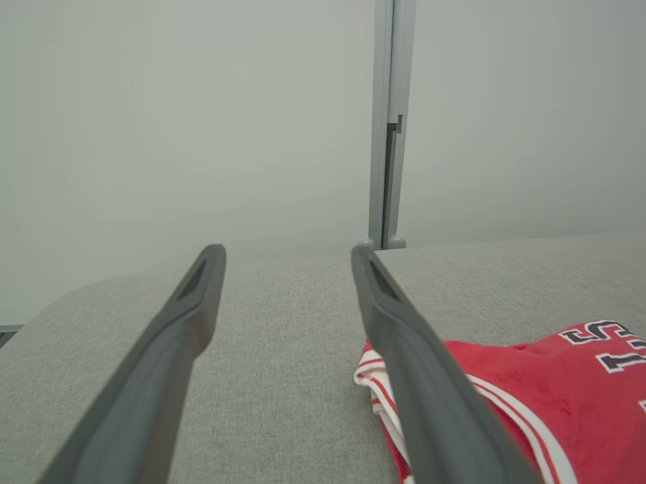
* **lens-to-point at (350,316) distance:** 32 cm.
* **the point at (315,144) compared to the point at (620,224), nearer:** The point at (315,144).
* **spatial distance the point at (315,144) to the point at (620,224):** 74 cm.
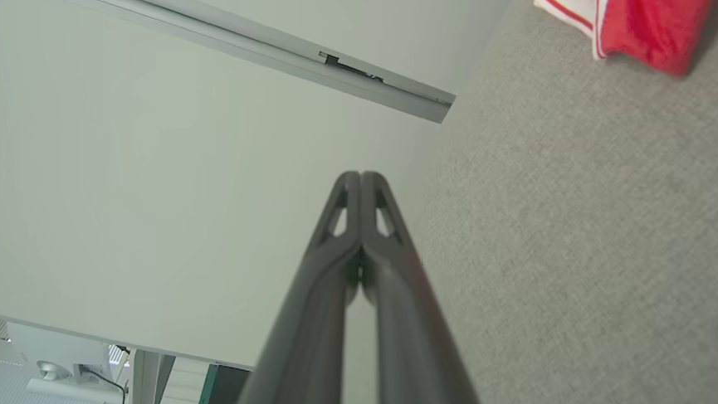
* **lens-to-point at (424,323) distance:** 6 cm.
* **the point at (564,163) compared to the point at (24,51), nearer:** The point at (564,163).
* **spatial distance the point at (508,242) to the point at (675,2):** 15 cm.
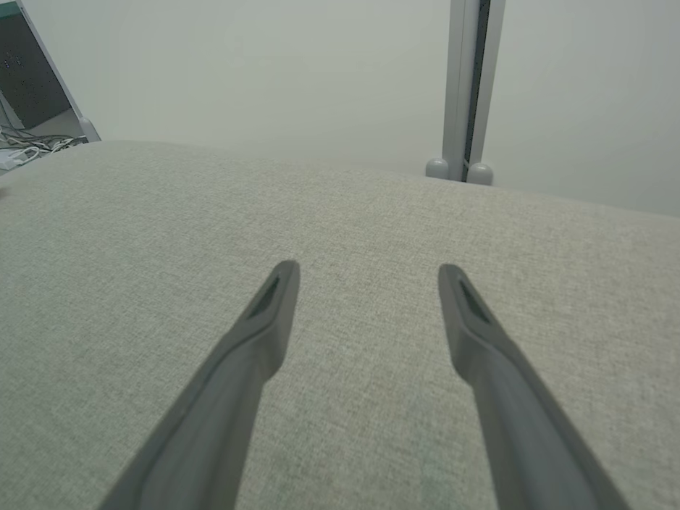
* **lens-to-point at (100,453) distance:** 15 cm.
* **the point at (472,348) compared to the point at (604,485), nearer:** The point at (604,485).
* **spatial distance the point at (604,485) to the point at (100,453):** 18 cm.
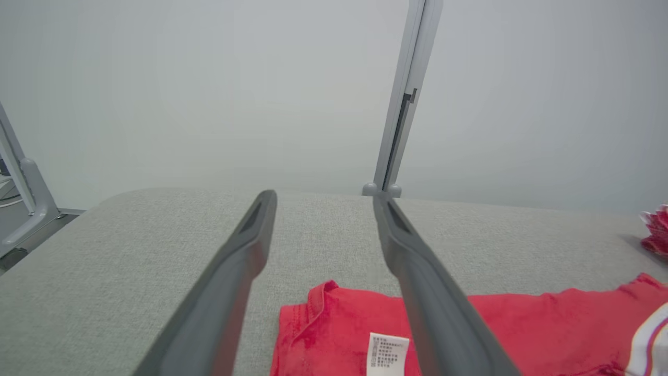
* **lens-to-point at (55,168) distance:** 72 cm.
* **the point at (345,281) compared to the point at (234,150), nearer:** The point at (345,281).
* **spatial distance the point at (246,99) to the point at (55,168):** 65 cm.
